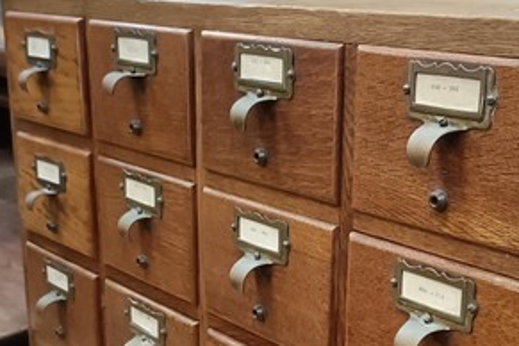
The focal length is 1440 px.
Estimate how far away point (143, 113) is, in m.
1.18
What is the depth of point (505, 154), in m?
0.89
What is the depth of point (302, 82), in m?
1.01
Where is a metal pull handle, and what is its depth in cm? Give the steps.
Position in the image: (428, 140)
Edges: (409, 157), (450, 122)
Size in pixels = √((450 − 409)² + (157 − 122)²) = 54 px
True size ≈ 3.4 cm
Depth = focal length × true size ÷ size in pixels = 1440 × 3.4 ÷ 54 = 90.7 cm
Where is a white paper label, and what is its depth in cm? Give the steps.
Position in the image: (448, 93)
Edges: (414, 86), (482, 98)
Size in pixels = √((482 − 414)² + (98 − 86)²) = 69 px
True size ≈ 4.3 cm
Depth = focal length × true size ÷ size in pixels = 1440 × 4.3 ÷ 69 = 89.7 cm
